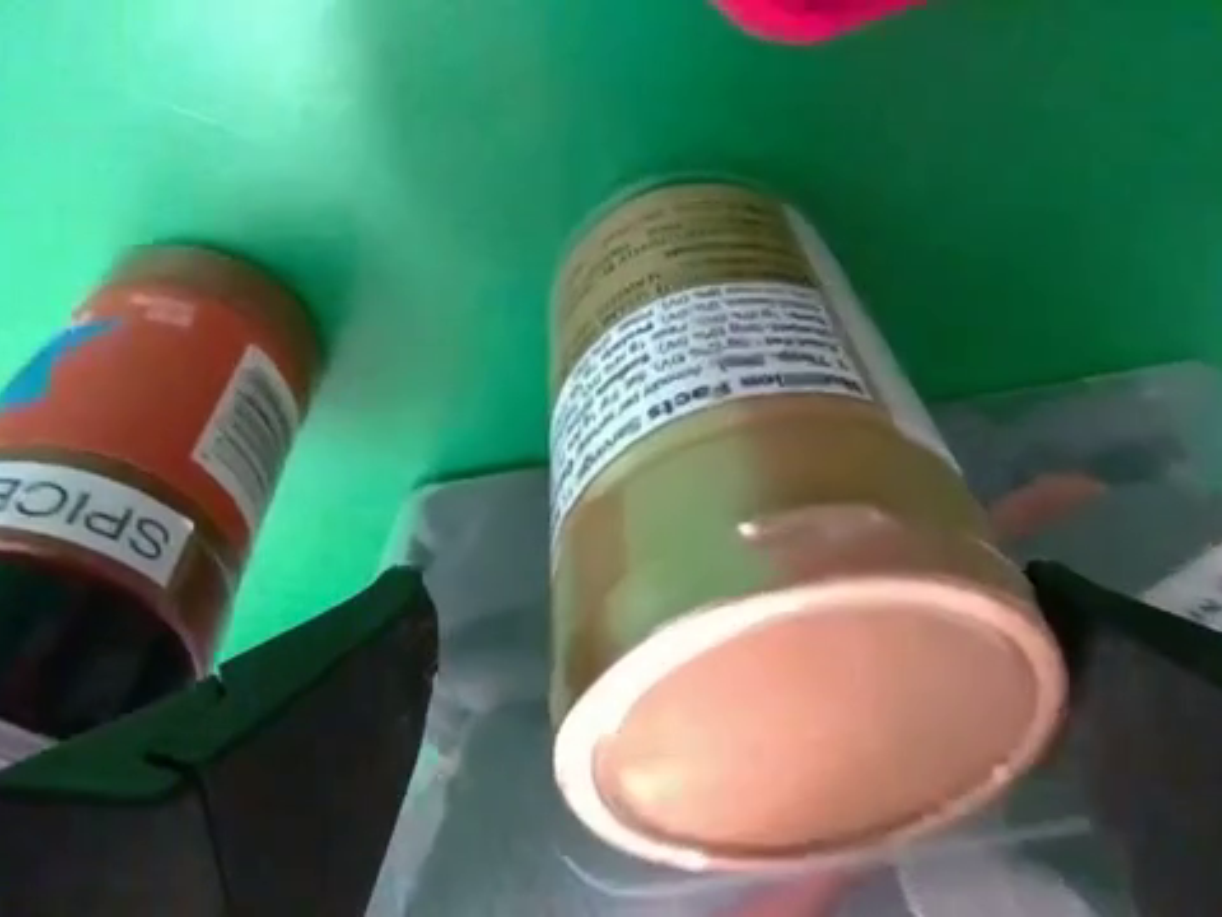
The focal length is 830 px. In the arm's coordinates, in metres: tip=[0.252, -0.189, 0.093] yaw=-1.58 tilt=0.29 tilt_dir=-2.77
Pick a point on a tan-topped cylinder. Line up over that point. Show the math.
Tan-topped cylinder: pixel (775, 538)
Going straight down, the gripper lands at: (725, 610)
Gap right in the picture ≈ 0.001 m
Gap up in the picture ≈ 0.027 m
Picture right, in the arm's axes = (cos(yaw), sin(yaw)) = (cos(-1.58), sin(-1.58)) = (-0.009, -1.000)
Picture up, in the arm's axes = (-sin(yaw), cos(yaw)) = (1.000, -0.009)
Move = gap right × picture right + gap up × picture up = 0.001 × (-0.009, -1.000) + 0.027 × (1.000, -0.009) = (0.027, -0.001) m
New position = tip + move = (0.252, -0.189) + (0.027, -0.001) = (0.279, -0.190) m
Length of the move = √(0.027² + (-0.001)²) = 0.027 m
Lined up to begin with (within 0.02 m)? 0.027 ≥ 0.02, so no
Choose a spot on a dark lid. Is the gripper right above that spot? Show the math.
Dark lid: pixel (19, 643)
Going straight down, the gripper lands at: (725, 610)
Gap right in the picture ≈ -0.083 m
Gap up in the picture ≈ 0.008 m, ignoring height (the point only appears below the landing spot because of the viewpoint)
Picture right, in the arm's axes = (cos(yaw), sin(yaw)) = (cos(-1.58), sin(-1.58)) = (-0.009, -1.000)
Picture up, in the arm's axes = (-sin(yaw), cos(yaw)) = (1.000, -0.009)
Move = gap right × picture right + gap up × picture up = -0.083 × (-0.009, -1.000) + 0.008 × (1.000, -0.009) = (0.009, 0.083) m
New position = tip + move = (0.252, -0.189) + (0.009, 0.083) = (0.261, -0.106) m
Length of the move = √(0.009² + 0.083²) = 0.083 m
Lined up (within 0.02 m)? 0.083 ≥ 0.02, so no
